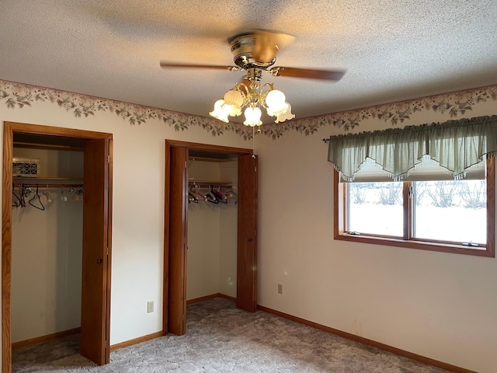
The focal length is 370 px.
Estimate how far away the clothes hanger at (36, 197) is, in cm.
377.9
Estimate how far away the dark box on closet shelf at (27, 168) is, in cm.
369.3
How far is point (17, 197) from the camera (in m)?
3.65
